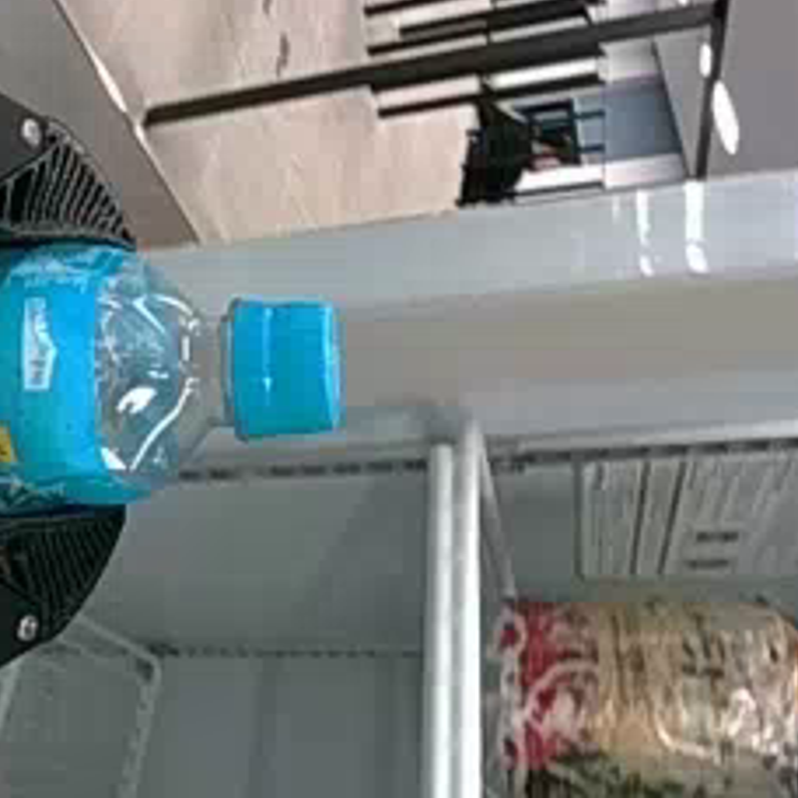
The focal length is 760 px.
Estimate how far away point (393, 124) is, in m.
3.11
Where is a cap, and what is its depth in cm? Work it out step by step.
Pixel: (285, 334)
Endpoints: (287, 302), (287, 432)
Apparent size = 432 - 302 = 130 px
Physical size ≈ 2.9 cm
Depth = focal length · physical size / apparent size = 760 · 2.9 / 130 = 17.0 cm
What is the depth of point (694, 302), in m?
0.22
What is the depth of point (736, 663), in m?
0.22
